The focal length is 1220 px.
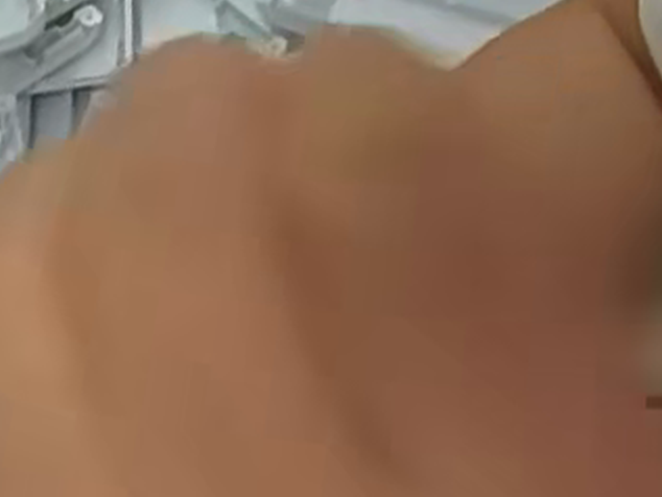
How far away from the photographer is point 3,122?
0.415 metres

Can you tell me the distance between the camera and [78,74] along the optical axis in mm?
433

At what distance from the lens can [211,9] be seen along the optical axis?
1.463 feet

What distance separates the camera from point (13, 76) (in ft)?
1.373

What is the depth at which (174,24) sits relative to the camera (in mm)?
445

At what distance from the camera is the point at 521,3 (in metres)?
0.469
